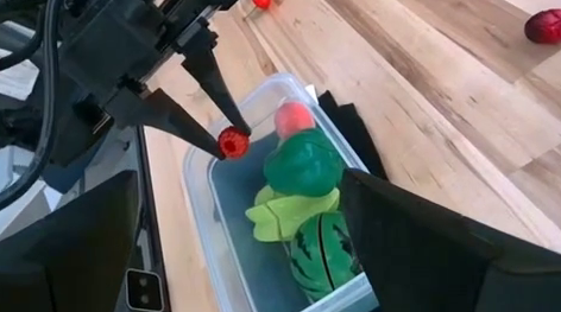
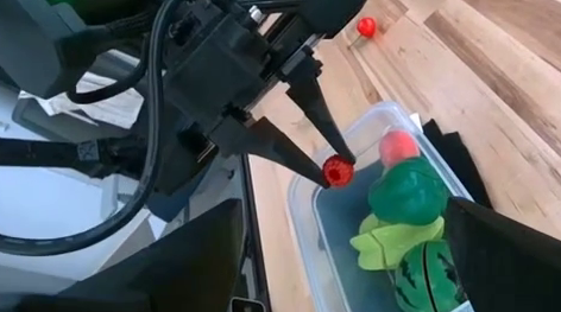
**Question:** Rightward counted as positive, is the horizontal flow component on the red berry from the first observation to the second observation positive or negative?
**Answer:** Positive

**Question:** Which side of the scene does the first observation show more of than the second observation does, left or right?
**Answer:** Right

